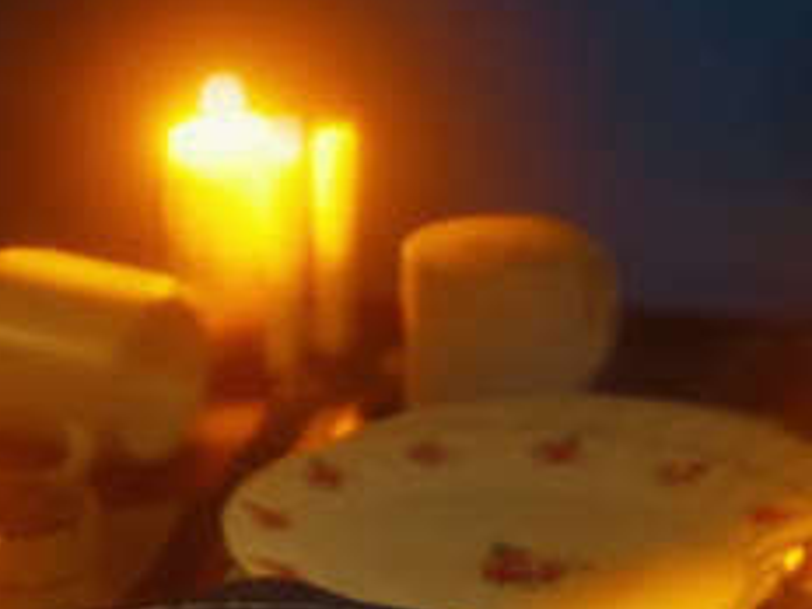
What's the depth to the white candle at [334, 236]? Roughly is fine.
Estimated at 1.3 m.
If you measured the white candle at [334, 236] with a tape, what would you get along its longest side? Roughly is fine.
Around 0.1 m long.
What depth does the camera see the lit candle at [239, 218] at? Roughly is fine.
About 1.3 m from the camera.
